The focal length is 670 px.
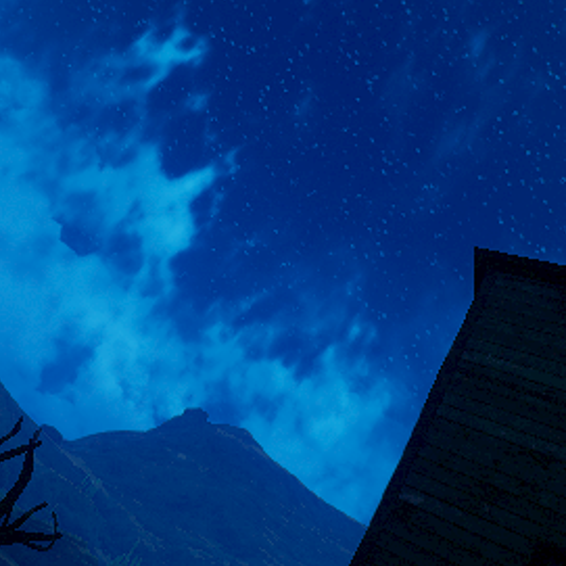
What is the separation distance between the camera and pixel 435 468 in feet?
29.8

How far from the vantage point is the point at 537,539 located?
834cm

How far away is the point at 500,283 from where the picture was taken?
1097 cm

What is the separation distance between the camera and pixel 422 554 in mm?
8390

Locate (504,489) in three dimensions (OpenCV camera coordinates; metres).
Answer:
(2.45, 2.37, 8.79)

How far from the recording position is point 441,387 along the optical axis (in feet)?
32.2

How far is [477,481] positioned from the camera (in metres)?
8.92

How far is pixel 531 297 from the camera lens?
35.1 feet

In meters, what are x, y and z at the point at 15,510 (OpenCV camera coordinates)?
(-22.06, 18.51, 52.90)

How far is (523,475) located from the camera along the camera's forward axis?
29.2ft

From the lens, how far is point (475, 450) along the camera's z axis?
9167mm
